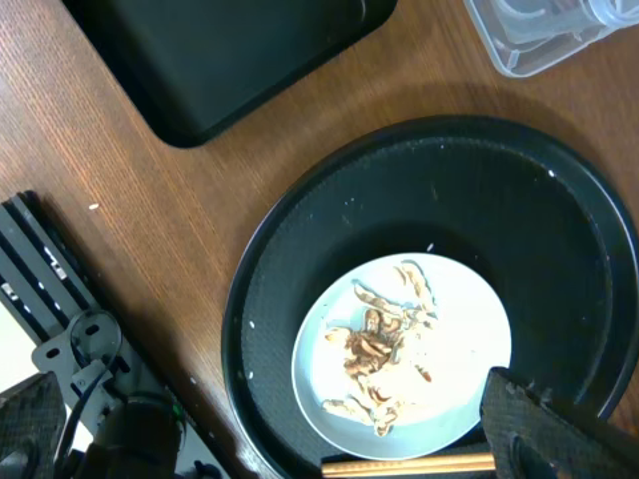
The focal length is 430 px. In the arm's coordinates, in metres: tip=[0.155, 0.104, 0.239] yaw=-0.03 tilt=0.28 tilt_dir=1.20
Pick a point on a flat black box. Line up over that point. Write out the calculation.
Flat black box: at (229, 53)
Spot straight below the gripper: (246, 221)
Error right in the image: about -0.012 m
Error up in the image: about 0.125 m
Image right, in the arm's axes = (cos(yaw), sin(yaw)) = (cos(-0.03), sin(-0.03)) = (1.000, -0.030)
Image up, in the arm's axes = (-sin(yaw), cos(yaw)) = (0.030, 1.000)
Move = error right * image right + error up * image up = -0.012 * (1.000, -0.030) + 0.125 * (0.030, 1.000) = (-0.008, 0.125) m
New position = tip + move = (0.155, 0.104) + (-0.008, 0.125) = (0.147, 0.229) m
Length of the move = sqrt((-0.008)^2 + 0.125^2) = 0.125 m
Lined up before the move (within 0.02 m)? 0.125 >= 0.02, so no
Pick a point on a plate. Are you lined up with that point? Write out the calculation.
Plate: at (402, 358)
Spot straight below the gripper: (246, 221)
Error right in the image: about 0.132 m
Error up in the image: about -0.118 m
Image right, in the arm's axes = (cos(yaw), sin(yaw)) = (cos(-0.03), sin(-0.03)) = (1.000, -0.030)
Image up, in the arm's axes = (-sin(yaw), cos(yaw)) = (0.030, 1.000)
Move = error right * image right + error up * image up = 0.132 * (1.000, -0.030) + (-0.118) * (0.030, 1.000) = (0.128, -0.122) m
New position = tip + move = (0.155, 0.104) + (0.128, -0.122) = (0.283, -0.018) m
Length of the move = sqrt(0.128^2 + (-0.122)^2) = 0.177 m
Lined up (within 0.02 m)? 0.177 >= 0.02, so no
